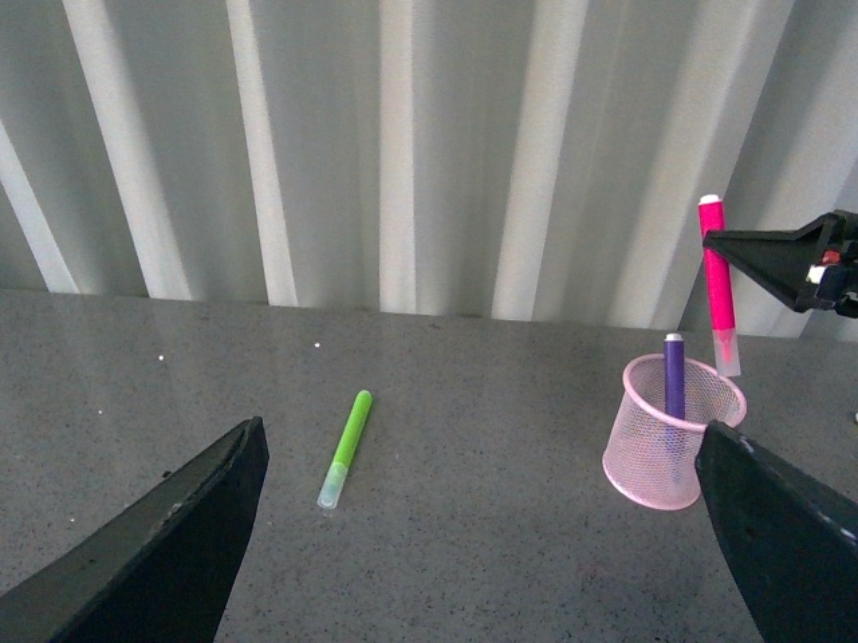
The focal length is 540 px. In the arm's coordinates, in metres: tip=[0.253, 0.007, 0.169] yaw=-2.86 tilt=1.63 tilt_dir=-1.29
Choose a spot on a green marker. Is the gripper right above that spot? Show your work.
Green marker: at (335, 478)
Spot straight below the gripper: below the picture
Gap right in the picture ~ -0.076 m
Gap up in the picture ~ 0.256 m
Picture right, in the arm's axes = (cos(yaw), sin(yaw)) = (cos(-2.86), sin(-2.86)) = (-0.961, -0.278)
Picture up, in the arm's axes = (-sin(yaw), cos(yaw)) = (0.278, -0.961)
Move = gap right * picture right + gap up * picture up = -0.076 * (-0.961, -0.278) + 0.256 * (0.278, -0.961) = (0.144, -0.225) m
New position = tip + move = (0.253, 0.007) + (0.144, -0.225) = (0.397, -0.218) m
Length of the move = sqrt(0.144**2 + (-0.225)**2) = 0.267 m
Lined up (within 0.02 m)? 0.267 >= 0.02, so no
